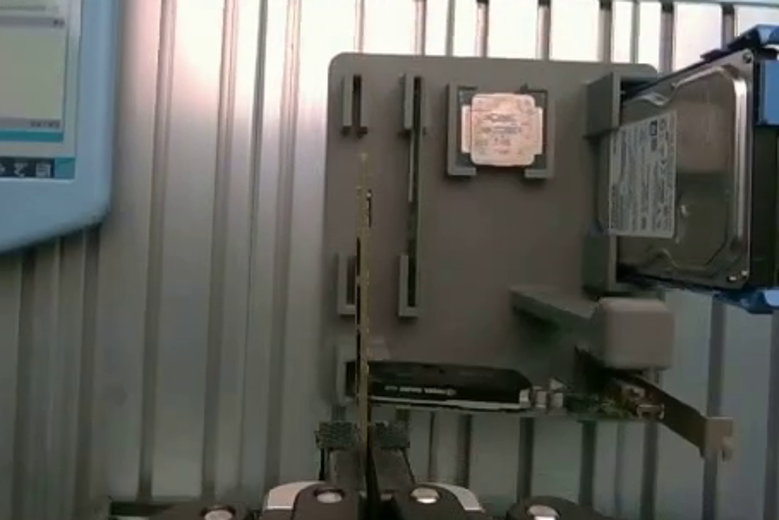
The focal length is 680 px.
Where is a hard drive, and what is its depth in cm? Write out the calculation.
Pixel: (702, 150)
Edges: (694, 284), (713, 59)
Size in pixels = √((713 - 694)² + (284 - 59)²) = 226 px
Real size ≈ 10.3 cm
Depth = focal length × real size / size in pixels = 680 × 10.3 / 226 = 31.0 cm
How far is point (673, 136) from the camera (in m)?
0.327
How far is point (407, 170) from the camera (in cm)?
41.9
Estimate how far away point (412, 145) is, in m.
0.408
